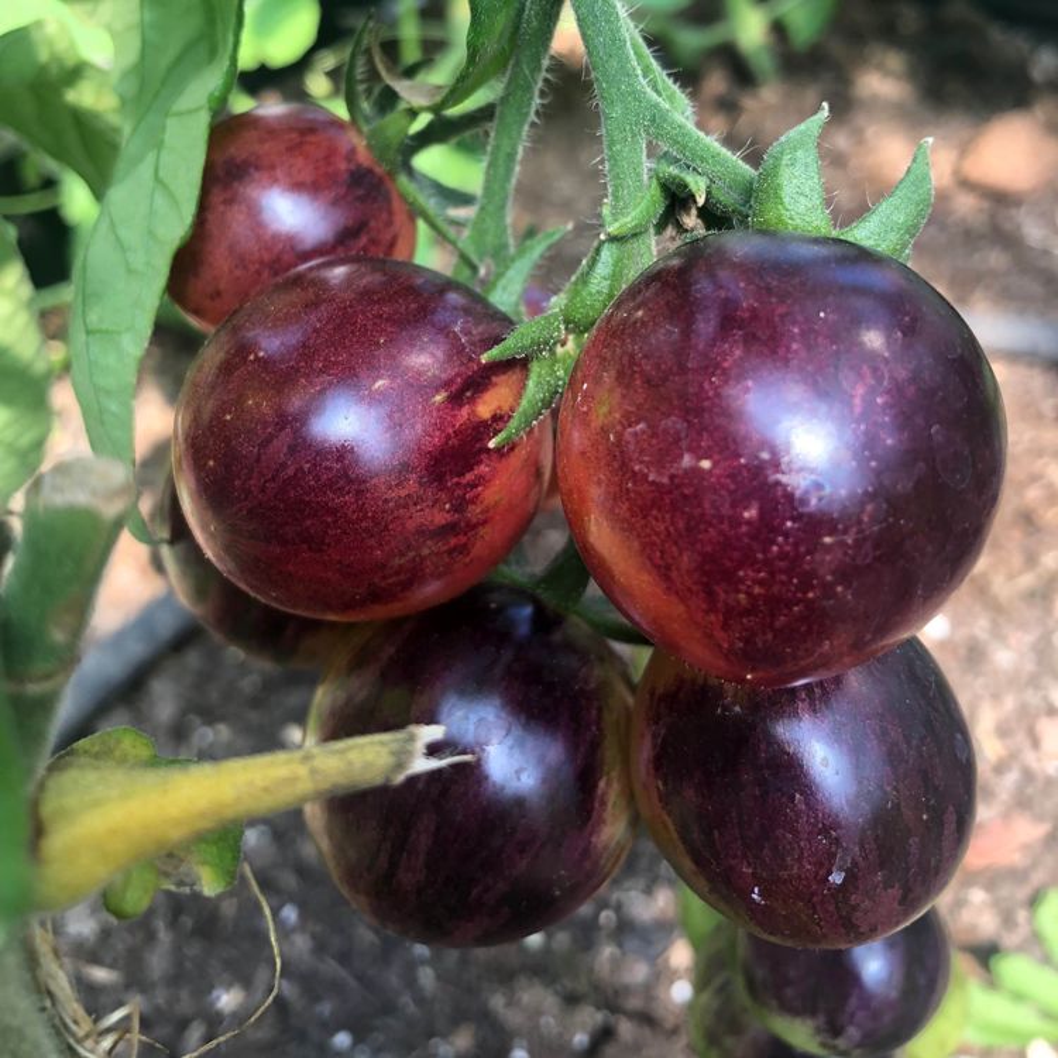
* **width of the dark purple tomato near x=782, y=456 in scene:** 34 millimetres
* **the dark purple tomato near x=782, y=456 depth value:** 138 millimetres
